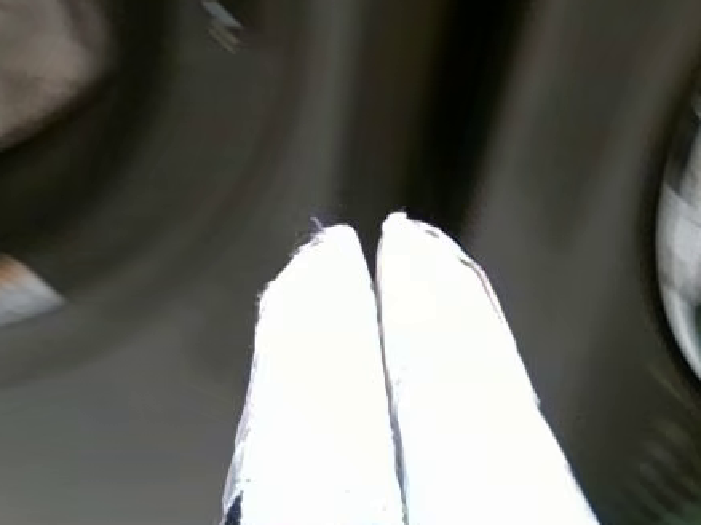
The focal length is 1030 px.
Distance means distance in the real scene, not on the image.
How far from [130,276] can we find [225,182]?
92 millimetres

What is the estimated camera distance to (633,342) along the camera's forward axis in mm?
550

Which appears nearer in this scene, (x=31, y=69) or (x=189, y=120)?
(x=189, y=120)

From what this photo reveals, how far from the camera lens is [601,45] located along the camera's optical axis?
42.1 cm

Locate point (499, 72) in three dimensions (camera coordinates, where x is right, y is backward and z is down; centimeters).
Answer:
(6.5, -47.4, -8.5)

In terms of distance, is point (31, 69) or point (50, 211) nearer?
point (50, 211)

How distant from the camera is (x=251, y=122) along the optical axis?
504 mm

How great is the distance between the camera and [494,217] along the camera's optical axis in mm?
520

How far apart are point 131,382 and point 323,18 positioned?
0.957ft

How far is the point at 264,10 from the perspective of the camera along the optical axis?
0.462m

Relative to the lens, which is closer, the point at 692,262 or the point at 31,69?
the point at 692,262

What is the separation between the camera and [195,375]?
62.5 centimetres

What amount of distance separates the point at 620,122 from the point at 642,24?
0.048 meters

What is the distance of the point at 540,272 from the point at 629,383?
10.3cm

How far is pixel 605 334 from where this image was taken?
1.794 ft

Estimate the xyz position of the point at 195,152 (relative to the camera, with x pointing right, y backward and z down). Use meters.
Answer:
(-0.080, -0.522, -0.056)

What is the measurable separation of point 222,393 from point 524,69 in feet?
0.950

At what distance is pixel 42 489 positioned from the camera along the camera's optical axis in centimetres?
72.8

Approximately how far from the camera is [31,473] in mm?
706

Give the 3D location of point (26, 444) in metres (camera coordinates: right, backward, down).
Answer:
(-0.219, -0.678, 0.122)

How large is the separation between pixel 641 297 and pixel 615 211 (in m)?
0.063
